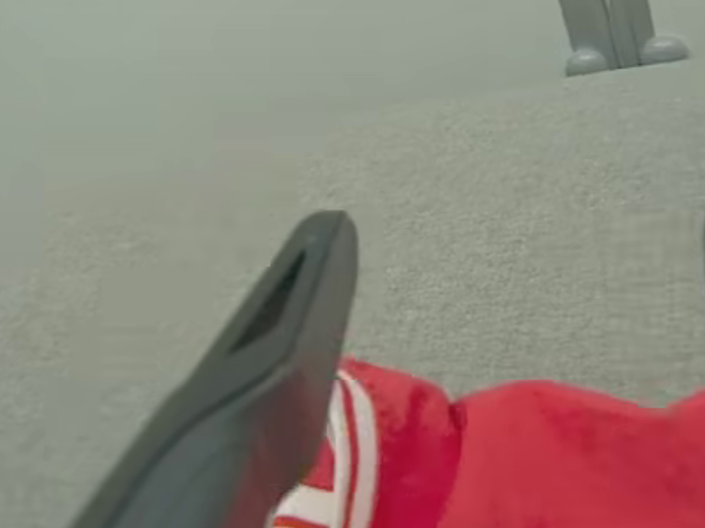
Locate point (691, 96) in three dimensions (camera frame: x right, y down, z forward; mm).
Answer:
(155, -76, 379)

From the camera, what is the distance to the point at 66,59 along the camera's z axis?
963 mm

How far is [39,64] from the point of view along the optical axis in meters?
0.981

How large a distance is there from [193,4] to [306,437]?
0.824 meters

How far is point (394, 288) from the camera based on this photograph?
13.52 inches

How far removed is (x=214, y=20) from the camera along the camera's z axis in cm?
85.9

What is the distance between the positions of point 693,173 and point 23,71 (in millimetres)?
846

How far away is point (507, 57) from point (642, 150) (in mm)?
443

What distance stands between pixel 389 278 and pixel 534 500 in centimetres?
14.6

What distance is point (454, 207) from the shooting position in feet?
1.221

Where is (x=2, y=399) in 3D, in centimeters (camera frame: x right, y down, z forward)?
(-14.1, 5.4, 39.2)

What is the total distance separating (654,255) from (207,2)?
650 mm

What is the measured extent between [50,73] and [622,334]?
84.9cm

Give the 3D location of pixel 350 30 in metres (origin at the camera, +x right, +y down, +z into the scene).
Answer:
(-0.001, -0.219, 0.812)

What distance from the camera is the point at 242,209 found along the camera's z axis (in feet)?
1.449

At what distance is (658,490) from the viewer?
0.211m

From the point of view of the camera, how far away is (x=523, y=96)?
436 millimetres

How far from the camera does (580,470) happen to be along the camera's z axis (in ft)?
0.718
